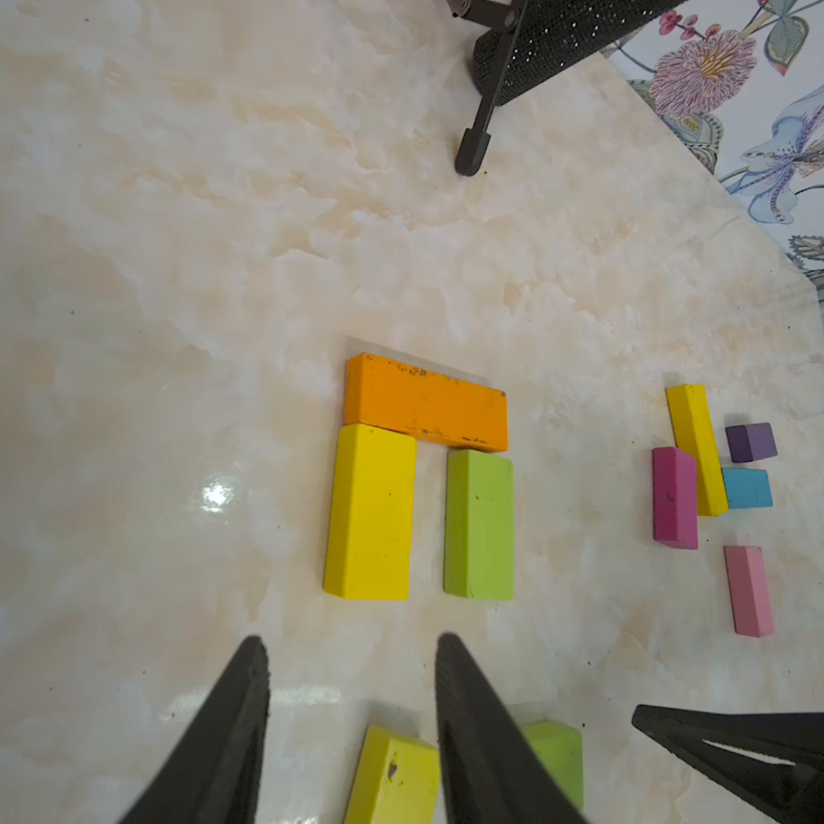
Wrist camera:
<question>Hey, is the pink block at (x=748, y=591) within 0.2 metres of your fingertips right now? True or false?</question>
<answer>False</answer>
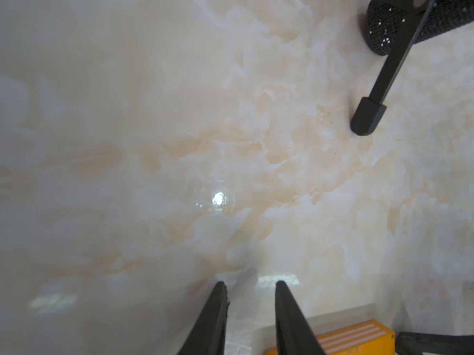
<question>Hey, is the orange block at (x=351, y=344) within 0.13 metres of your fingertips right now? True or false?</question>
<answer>True</answer>
